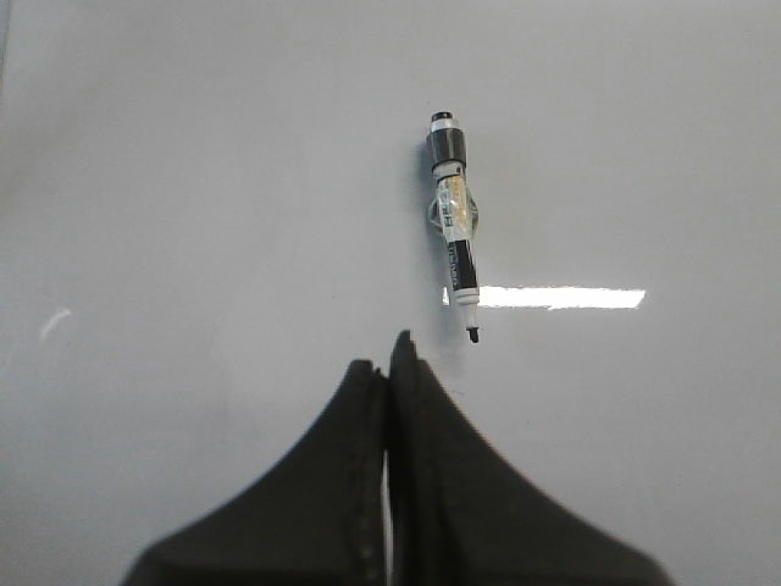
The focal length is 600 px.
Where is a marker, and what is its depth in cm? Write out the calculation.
Position in the image: (452, 210)
Opposite edges: (449, 112), (455, 300)
Span in the image = √((455 − 449)² + (300 − 112)²) = 188 px
Actual span ≈ 11.1 cm
Distance from the camera = focal length × actual span ÷ span in the image = 600 × 11.1 ÷ 188 = 35.4 cm
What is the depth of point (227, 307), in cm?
36.4
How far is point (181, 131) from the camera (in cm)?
37.9
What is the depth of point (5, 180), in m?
0.375
